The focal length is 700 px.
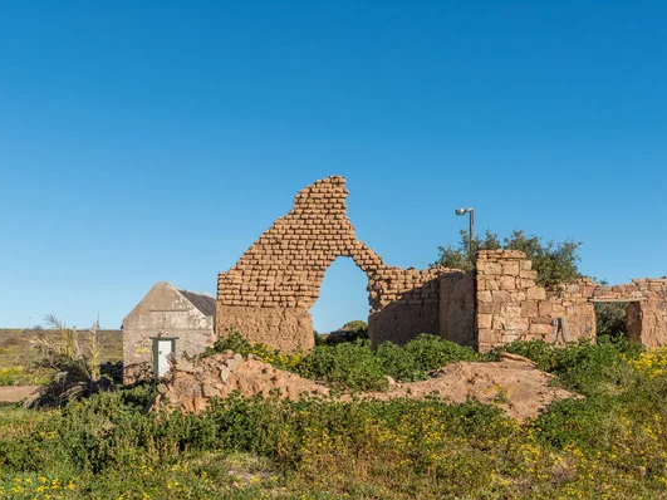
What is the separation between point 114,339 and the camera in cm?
5661

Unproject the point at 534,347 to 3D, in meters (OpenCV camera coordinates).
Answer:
(3.91, 1.89, 13.66)

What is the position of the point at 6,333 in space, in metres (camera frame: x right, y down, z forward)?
(-36.41, 9.32, 77.64)

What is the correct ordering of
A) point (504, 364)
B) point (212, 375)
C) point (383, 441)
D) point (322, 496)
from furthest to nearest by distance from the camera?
point (504, 364), point (212, 375), point (383, 441), point (322, 496)

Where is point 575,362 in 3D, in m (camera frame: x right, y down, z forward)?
(4.28, 1.99, 12.43)

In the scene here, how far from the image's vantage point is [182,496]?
6733 millimetres

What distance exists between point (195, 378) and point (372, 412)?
2735 millimetres

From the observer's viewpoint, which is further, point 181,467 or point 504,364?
point 504,364

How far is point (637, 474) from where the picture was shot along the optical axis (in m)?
7.95

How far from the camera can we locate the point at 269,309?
53.7ft

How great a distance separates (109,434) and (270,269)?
807 centimetres

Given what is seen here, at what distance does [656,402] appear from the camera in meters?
10.3

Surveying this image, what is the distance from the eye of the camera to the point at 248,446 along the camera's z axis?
8605 millimetres

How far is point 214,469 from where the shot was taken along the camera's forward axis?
300 inches

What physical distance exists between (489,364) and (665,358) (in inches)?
127

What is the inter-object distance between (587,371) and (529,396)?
65.5 inches

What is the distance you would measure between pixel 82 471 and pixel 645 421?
7284 mm

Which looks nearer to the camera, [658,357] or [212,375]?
[212,375]

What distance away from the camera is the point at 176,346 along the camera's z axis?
14704 millimetres

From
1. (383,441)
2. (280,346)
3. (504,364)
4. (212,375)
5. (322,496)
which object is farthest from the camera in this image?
(280,346)

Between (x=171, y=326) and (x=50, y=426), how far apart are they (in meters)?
5.42

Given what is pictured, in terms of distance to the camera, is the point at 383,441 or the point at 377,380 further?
the point at 377,380

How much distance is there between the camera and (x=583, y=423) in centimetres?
926
